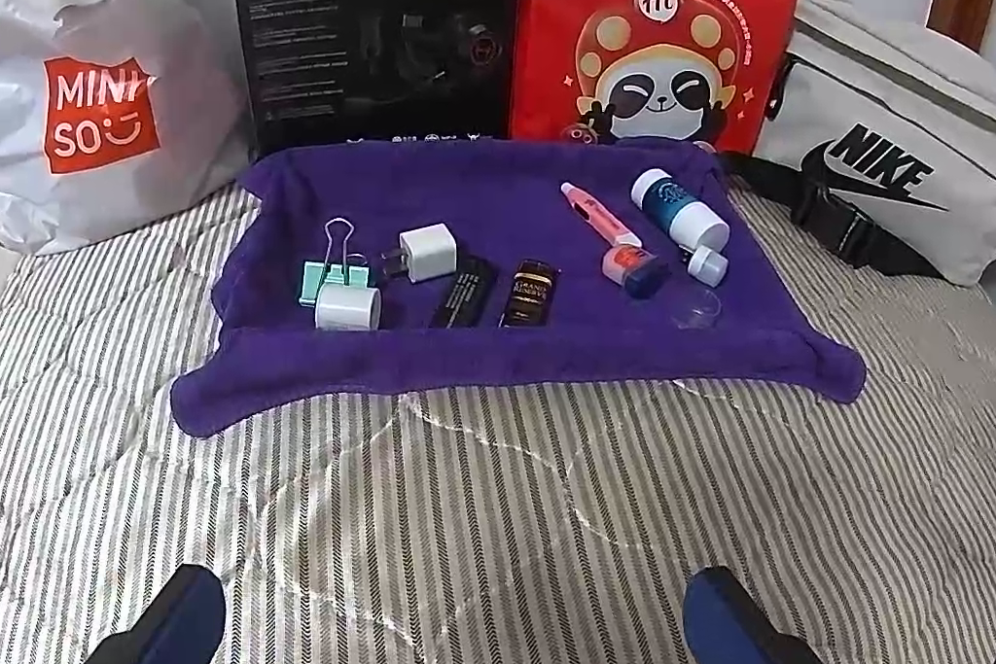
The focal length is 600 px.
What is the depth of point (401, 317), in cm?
35.0
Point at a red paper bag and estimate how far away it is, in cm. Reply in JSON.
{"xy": [656, 9], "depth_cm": 36.6}
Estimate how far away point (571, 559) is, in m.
0.26
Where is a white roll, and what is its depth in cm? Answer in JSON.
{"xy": [342, 307], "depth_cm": 32.0}
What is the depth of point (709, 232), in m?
0.37
